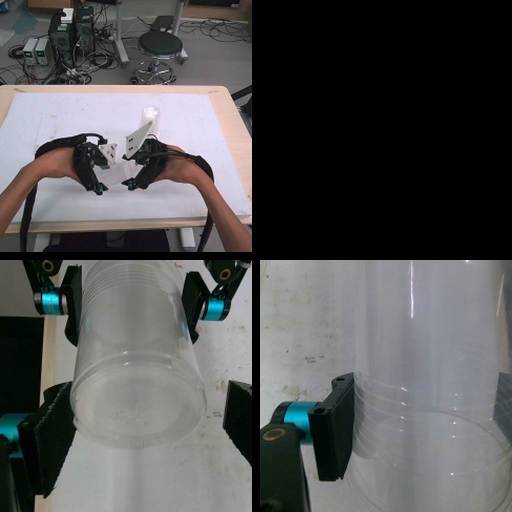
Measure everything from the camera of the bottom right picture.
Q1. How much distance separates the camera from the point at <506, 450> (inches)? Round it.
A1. 4 in.

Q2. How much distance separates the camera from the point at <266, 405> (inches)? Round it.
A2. 8 in.

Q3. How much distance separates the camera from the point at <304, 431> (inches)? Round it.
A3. 3 in.

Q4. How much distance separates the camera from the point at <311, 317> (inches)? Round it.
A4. 8 in.

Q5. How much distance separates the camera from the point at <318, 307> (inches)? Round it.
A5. 8 in.

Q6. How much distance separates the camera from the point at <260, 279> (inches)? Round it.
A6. 8 in.

